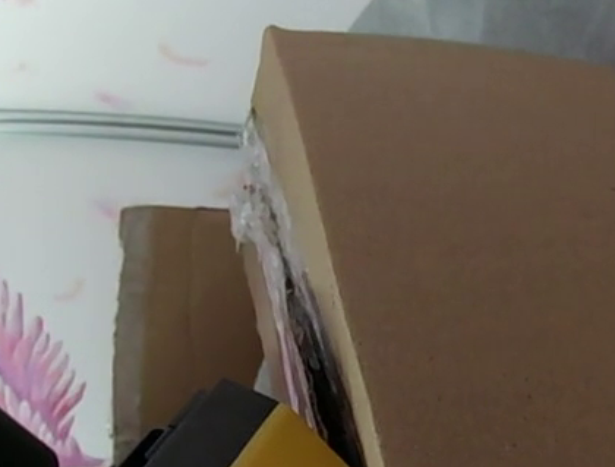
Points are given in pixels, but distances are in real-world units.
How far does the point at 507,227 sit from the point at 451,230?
0.02m

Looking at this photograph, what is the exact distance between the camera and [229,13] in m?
0.68

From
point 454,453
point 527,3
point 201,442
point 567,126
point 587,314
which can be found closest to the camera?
point 454,453

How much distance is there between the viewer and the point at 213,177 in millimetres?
959

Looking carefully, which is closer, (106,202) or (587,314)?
(587,314)

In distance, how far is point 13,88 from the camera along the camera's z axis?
810 millimetres

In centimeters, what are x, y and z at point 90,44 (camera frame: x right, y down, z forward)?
(-28.1, -24.6, 72.4)

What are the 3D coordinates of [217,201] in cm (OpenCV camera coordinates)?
(-13.9, -5.1, 95.1)

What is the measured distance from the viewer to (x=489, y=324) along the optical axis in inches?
5.44

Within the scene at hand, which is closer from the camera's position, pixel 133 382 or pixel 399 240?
pixel 399 240

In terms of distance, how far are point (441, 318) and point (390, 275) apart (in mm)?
16

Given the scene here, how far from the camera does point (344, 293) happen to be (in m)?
0.14

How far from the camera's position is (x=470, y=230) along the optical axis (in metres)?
0.16

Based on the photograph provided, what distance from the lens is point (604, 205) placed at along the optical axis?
168mm

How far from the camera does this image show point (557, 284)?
146 mm

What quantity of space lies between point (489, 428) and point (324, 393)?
5.5cm

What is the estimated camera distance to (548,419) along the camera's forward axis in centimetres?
12.2

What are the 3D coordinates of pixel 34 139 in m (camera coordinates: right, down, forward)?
(-0.431, -0.158, 0.892)

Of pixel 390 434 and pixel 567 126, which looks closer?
pixel 390 434

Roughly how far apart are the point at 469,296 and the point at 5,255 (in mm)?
858

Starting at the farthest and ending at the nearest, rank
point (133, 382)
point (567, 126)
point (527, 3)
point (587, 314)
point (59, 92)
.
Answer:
point (59, 92)
point (133, 382)
point (527, 3)
point (567, 126)
point (587, 314)

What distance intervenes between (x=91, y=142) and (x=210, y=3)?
14.22 inches

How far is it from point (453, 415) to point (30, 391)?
0.83 meters
